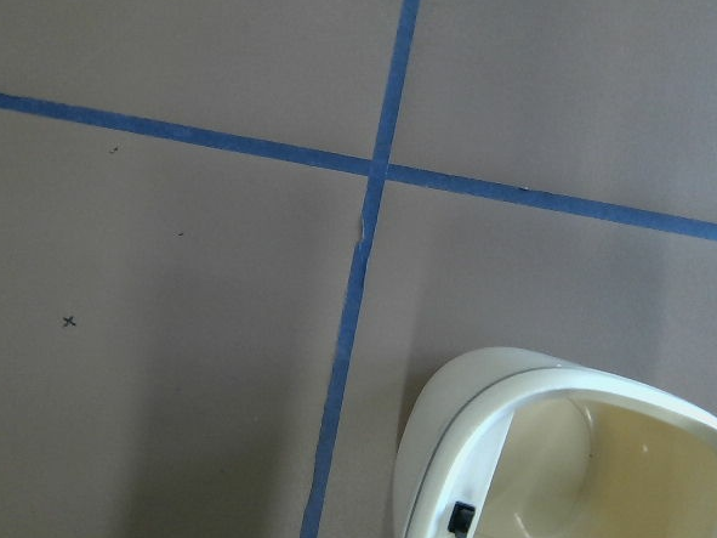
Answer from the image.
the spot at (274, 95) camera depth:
13.6 inches
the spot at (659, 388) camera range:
13.4 inches
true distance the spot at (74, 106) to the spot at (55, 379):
6.6 inches
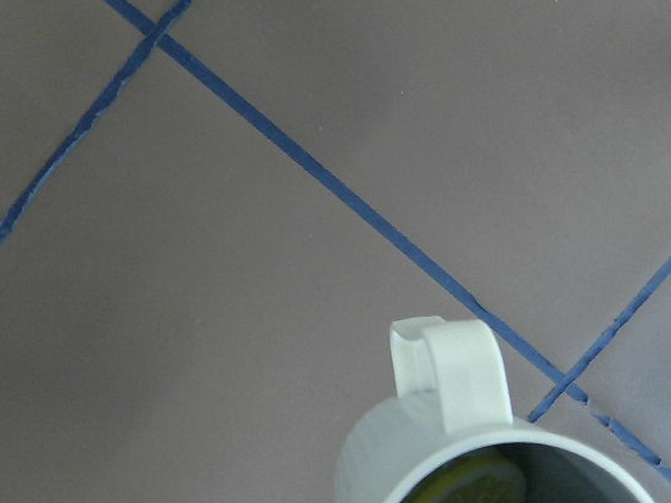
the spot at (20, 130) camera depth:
14.2 inches
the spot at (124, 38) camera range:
14.2 inches
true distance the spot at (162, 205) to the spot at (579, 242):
12.1 inches
